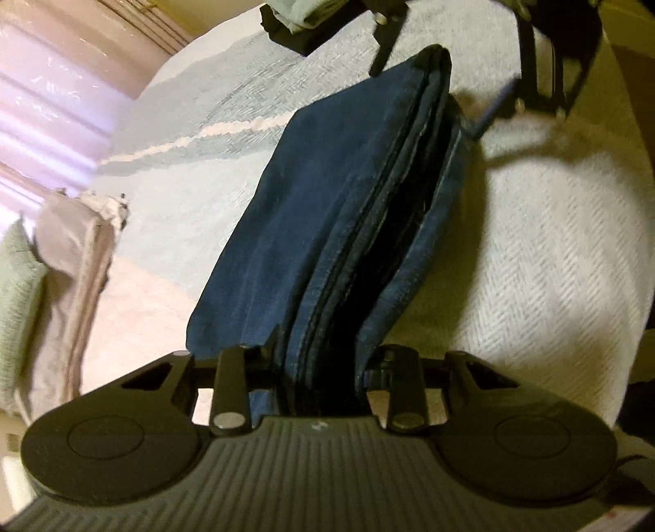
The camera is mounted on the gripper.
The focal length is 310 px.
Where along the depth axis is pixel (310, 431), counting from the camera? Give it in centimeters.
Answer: 6.1
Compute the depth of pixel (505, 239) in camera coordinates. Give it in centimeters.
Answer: 17.9
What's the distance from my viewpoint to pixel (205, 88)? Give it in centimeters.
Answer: 55.6
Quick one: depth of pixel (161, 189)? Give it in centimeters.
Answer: 48.1
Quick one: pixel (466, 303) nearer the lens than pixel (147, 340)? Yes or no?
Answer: Yes.
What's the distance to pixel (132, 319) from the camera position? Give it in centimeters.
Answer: 40.9
